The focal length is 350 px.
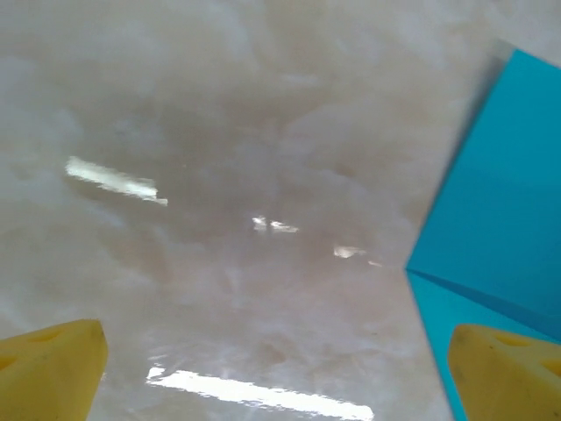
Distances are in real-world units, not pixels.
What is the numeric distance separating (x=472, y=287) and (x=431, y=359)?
0.124 ft

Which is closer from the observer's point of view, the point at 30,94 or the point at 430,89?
the point at 30,94

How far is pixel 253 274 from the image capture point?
0.135 meters

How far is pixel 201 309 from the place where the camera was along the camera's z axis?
132mm

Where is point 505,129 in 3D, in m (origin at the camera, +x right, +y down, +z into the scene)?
(0.103, -0.038, 0.153)

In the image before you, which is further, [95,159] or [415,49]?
[415,49]

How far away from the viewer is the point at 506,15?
0.485 feet

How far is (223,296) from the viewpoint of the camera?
0.437 feet

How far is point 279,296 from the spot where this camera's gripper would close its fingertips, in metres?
0.044

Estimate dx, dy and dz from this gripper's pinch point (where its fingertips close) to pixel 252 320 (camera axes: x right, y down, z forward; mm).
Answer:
(-10, 8, 43)

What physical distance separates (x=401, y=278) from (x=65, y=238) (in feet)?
0.435

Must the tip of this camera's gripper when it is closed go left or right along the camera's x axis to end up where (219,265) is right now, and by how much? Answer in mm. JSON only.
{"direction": "left", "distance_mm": 22}

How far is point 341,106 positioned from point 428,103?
3.9cm

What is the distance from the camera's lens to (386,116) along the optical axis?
140 millimetres

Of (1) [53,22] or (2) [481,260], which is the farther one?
(2) [481,260]

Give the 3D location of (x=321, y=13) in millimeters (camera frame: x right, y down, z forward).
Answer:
(18, -77, 131)

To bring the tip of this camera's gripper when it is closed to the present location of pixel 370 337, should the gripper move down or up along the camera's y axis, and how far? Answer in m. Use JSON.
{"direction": "down", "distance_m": 0.019}

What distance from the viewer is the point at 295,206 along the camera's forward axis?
0.136 m

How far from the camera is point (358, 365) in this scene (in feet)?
0.486

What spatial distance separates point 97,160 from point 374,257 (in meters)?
0.113

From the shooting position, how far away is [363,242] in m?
0.143

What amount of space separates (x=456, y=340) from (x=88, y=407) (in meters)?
0.098

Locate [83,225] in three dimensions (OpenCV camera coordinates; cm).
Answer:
(-6.7, 0.4, 12.1)

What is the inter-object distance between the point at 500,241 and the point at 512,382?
0.346 ft

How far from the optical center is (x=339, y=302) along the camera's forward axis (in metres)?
0.144
